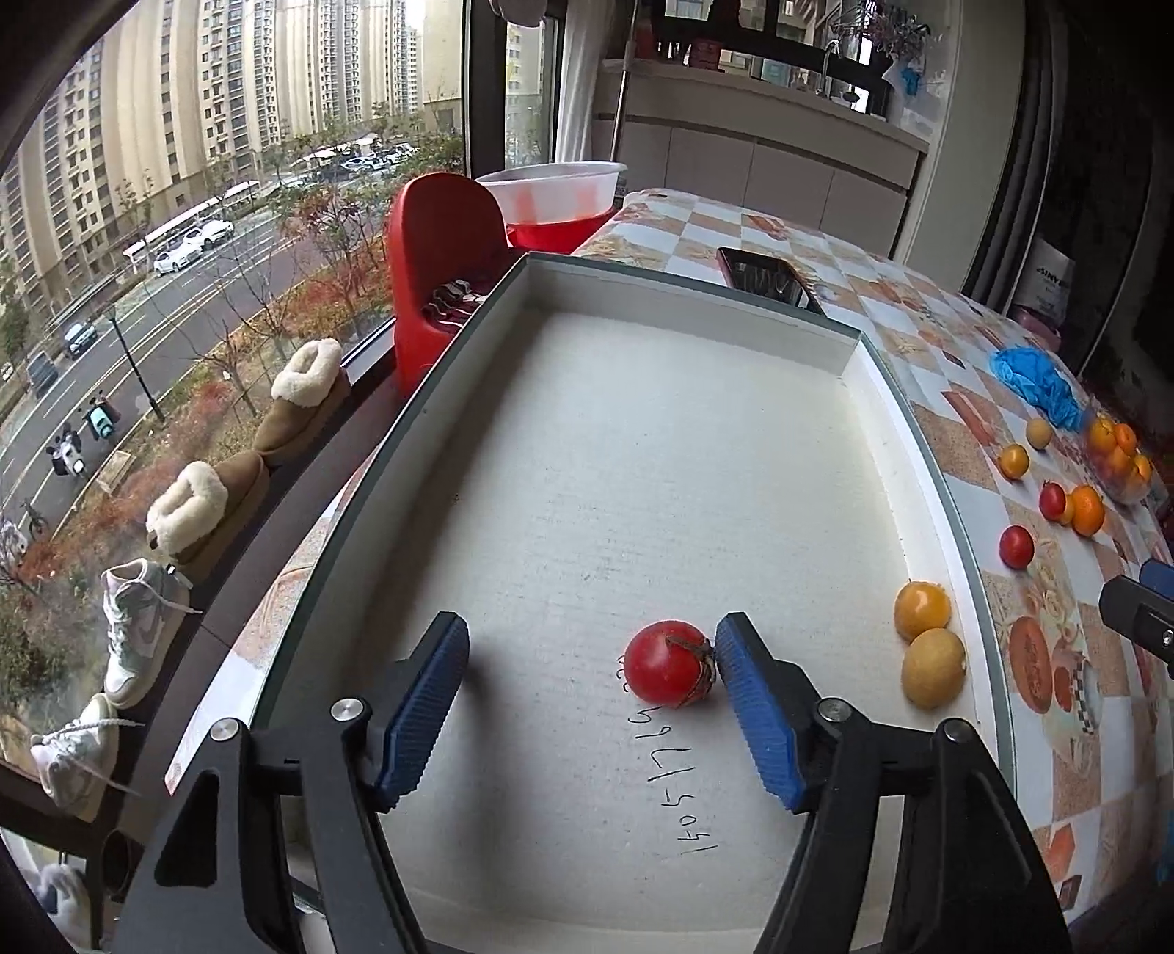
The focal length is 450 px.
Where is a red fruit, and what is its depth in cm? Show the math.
Location: (668, 663)
Opposite edges: (625, 680), (712, 649)
Size in pixels = √((712 - 625)² + (680 - 649)²) = 92 px
Real size ≈ 2.4 cm
Depth = focal length · real size / size in pixels = 450 · 2.4 / 92 = 11.7 cm
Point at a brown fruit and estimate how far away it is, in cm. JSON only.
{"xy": [934, 666], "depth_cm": 10.7}
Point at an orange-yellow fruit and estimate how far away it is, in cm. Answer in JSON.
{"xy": [923, 610], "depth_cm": 12.7}
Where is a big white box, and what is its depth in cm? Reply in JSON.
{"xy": [661, 456], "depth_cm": 18.4}
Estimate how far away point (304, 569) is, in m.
0.143
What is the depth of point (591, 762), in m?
0.108
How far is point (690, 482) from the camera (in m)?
0.176
